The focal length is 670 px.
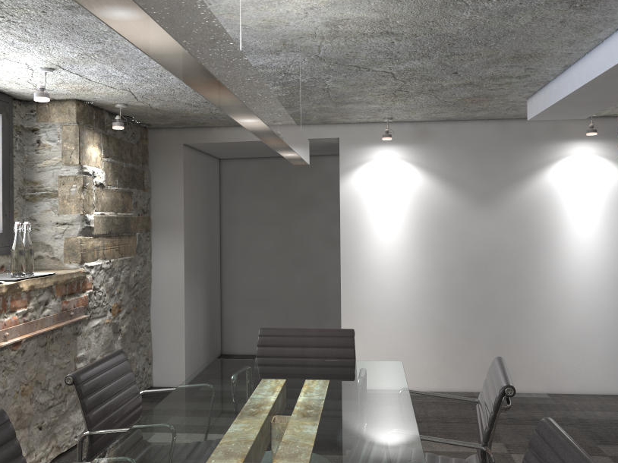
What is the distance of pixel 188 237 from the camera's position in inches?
224

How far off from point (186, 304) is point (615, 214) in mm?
3489

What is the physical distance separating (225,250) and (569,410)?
357 cm

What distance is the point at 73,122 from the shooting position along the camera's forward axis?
13.8 ft

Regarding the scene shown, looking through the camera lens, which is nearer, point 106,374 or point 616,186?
point 106,374

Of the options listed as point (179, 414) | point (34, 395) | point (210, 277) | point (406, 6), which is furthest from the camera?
point (210, 277)

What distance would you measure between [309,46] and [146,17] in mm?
2246

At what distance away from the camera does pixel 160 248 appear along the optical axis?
219 inches

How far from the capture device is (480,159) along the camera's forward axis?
5.33 metres

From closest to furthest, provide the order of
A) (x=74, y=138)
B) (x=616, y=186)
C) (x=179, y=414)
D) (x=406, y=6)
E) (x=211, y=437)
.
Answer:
(x=211, y=437) < (x=179, y=414) < (x=406, y=6) < (x=74, y=138) < (x=616, y=186)

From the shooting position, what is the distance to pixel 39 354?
3649mm

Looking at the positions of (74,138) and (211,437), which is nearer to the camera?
(211,437)

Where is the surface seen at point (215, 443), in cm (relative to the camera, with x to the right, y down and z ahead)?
(-28, 62, 199)

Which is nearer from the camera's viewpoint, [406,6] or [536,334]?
[406,6]

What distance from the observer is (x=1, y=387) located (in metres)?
3.28

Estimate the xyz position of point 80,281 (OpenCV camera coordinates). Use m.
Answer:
(-1.43, 0.31, 4.17)

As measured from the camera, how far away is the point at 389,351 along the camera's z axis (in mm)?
5417

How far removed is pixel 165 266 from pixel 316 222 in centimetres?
182

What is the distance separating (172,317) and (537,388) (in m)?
2.97

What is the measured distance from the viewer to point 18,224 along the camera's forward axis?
3.58 metres

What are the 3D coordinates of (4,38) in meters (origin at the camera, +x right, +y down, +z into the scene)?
(-1.29, -0.82, 2.81)

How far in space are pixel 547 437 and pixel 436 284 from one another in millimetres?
3692

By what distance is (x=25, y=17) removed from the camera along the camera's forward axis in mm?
2523
